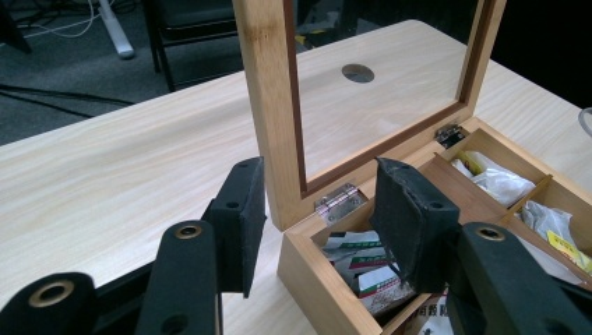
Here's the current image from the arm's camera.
What depth does the camera see pixel [464, 76] at? No need to be exact. 26 cm.
please estimate depth for pixel [77, 161]
No need to be exact. 30 cm.
What's the difference between how far pixel [105, 74] is and how far pixel [131, 233] is from the camera? No need to be exact. 110 cm.
Give me the depth of pixel [490, 175]. No need to be exact. 25 cm.
How far does pixel [120, 284] lie from the point of view of this shot? No need to be exact. 6 cm.
